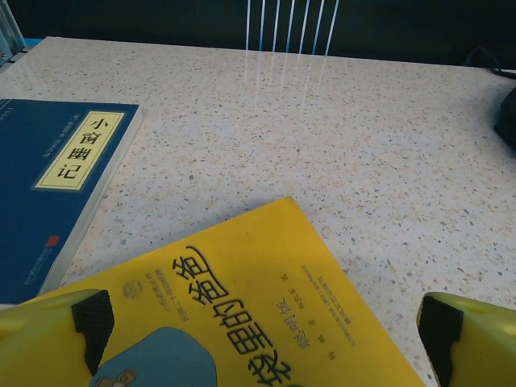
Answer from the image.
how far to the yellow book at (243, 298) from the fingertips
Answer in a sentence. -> Distance from the claw tips to the yellow book at (243, 298) is estimated at 66 millimetres.
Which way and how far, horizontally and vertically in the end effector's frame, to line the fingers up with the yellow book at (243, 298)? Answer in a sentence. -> To center the yellow book at (243, 298) on the tool axis, the gripper moves 10 millimetres left and 45 millimetres down.
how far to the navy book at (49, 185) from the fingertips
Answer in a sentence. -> Distance from the claw tips to the navy book at (49, 185) is estimated at 191 millimetres.
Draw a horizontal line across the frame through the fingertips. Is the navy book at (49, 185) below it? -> No.
